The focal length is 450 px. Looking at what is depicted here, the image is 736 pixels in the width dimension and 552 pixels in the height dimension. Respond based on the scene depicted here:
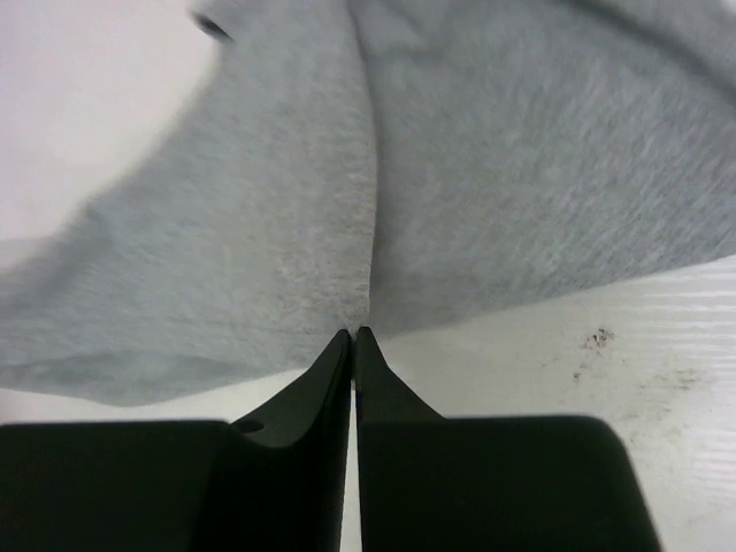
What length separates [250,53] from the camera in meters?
0.236

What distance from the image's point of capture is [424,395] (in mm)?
212

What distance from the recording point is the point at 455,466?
32 mm

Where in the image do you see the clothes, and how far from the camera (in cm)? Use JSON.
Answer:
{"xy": [460, 173], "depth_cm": 19.6}

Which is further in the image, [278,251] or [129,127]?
[129,127]

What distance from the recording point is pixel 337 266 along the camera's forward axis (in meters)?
0.222

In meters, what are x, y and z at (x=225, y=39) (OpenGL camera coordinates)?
(-0.078, 0.130, -0.243)

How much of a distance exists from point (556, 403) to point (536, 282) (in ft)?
0.167

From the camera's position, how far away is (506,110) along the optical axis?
185 mm

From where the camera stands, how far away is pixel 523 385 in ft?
0.630

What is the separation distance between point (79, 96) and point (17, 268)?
0.463 feet

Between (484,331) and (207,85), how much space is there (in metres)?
0.200

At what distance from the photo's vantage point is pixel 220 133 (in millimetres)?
248

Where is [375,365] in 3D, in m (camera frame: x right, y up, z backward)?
(0.001, -0.020, -0.109)

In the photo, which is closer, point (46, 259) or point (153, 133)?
point (153, 133)

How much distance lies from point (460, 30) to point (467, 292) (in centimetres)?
11.2

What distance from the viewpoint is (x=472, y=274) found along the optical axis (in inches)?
7.74

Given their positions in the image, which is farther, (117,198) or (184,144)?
(117,198)
